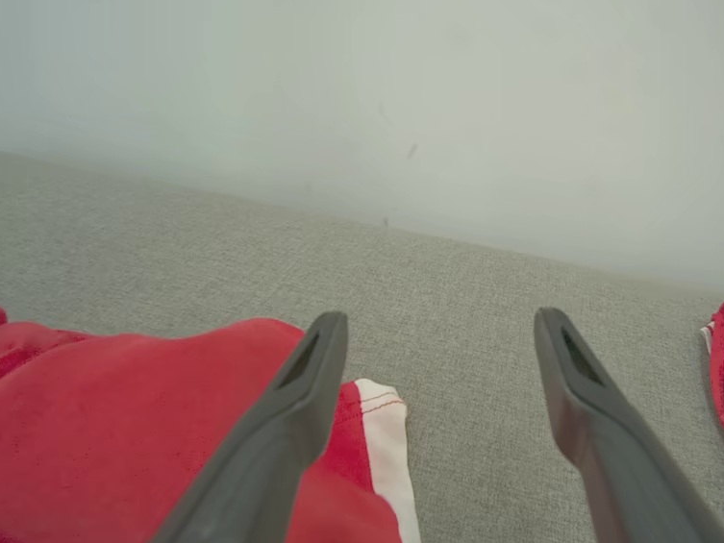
Range to the spot at pixel (359, 144)? Use inches.
Answer:
Around 19.7 in.
Compute the depth of the spot at pixel (460, 469) in camera coordinates. Use inches.
Answer:
Around 7.7 in.
If I'm looking through this camera, how far away is the spot at pixel (36, 123)? Use inches.
Answer:
Around 25.4 in.
What distance is the spot at pixel (30, 277) from the camera at? Use inches.
Answer:
Around 12.4 in.
